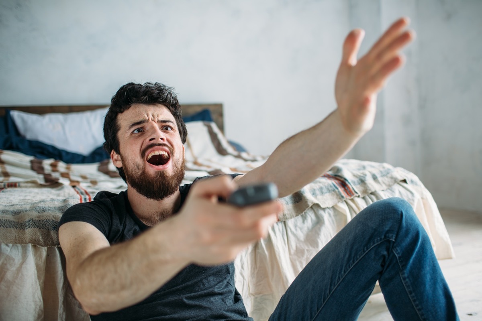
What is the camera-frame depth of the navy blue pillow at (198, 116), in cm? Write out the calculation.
Opposite edges: (182, 117), (211, 116)
Real span parallel to the image plane ≈ 23.1 cm
Span in pixels = √((211 - 182)² + (117 - 116)²) = 29 px
Focal length ≈ 400 px
Distance from the camera = focal length × real span / span in pixels = 400 × 23.1 / 29 = 318.6 cm
